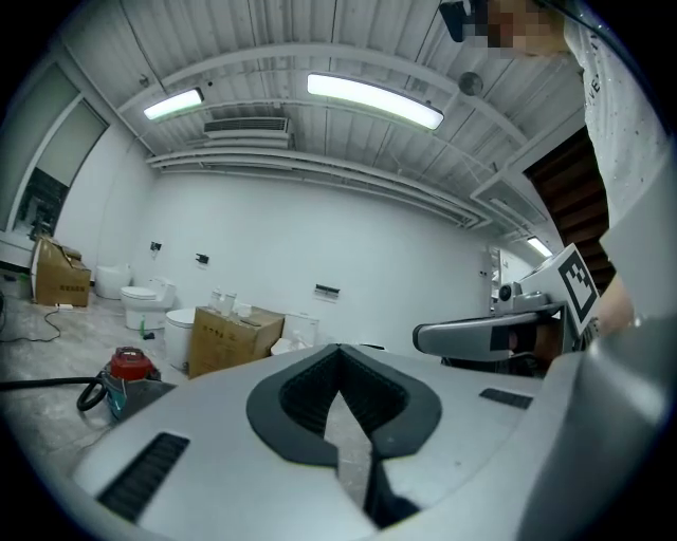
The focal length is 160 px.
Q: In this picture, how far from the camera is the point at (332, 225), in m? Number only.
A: 2.111
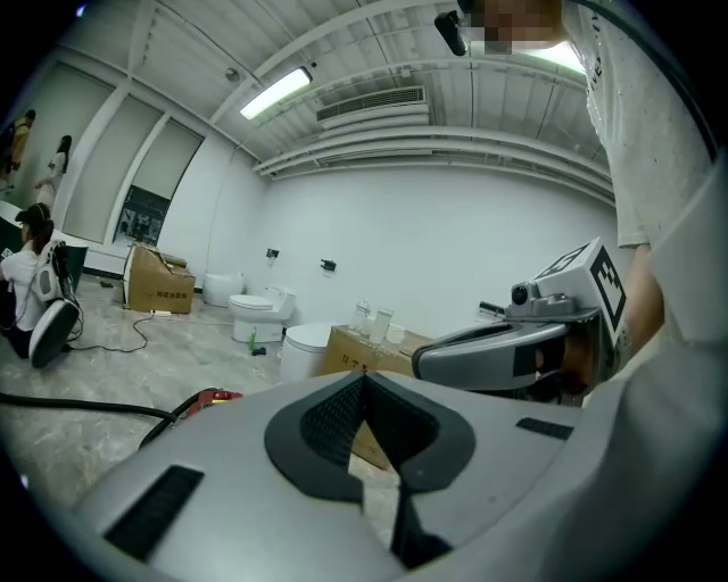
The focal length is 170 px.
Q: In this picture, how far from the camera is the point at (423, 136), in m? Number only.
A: 1.454
